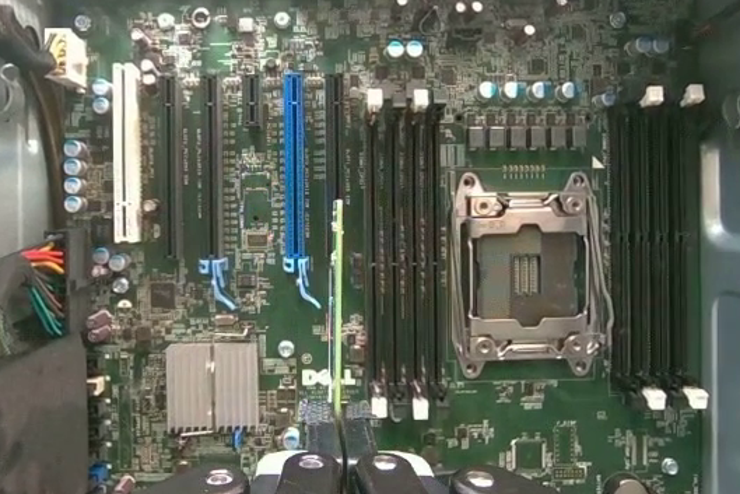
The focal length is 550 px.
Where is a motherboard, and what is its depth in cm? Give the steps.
Position in the image: (349, 200)
Edges: (93, 253), (691, 243)
Size in the image = √((691 - 93)² + (253 - 243)²) = 598 px
Real size ≈ 29.8 cm
Distance from the camera = focal length · real size / size in the image = 550 · 29.8 / 598 = 27.4 cm
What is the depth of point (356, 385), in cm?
27.7
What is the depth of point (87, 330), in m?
0.266
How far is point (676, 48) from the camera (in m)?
0.277
